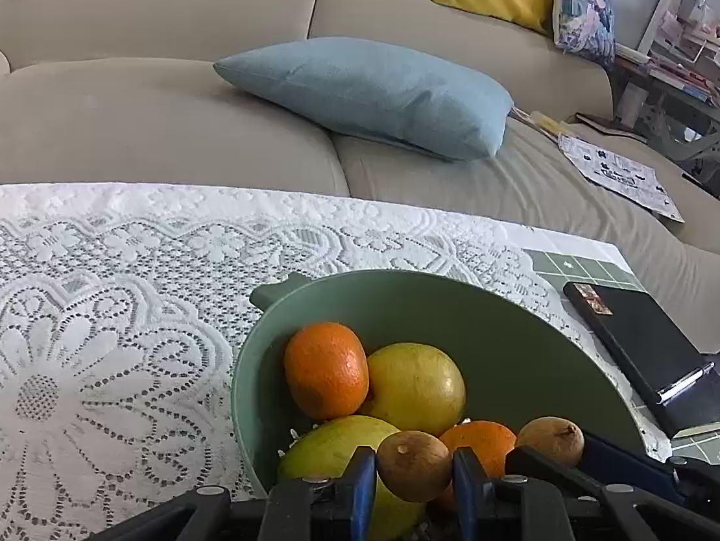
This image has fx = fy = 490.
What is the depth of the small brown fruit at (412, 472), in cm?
15.7
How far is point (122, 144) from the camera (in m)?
0.46
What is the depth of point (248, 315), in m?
0.33
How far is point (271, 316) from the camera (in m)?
0.21
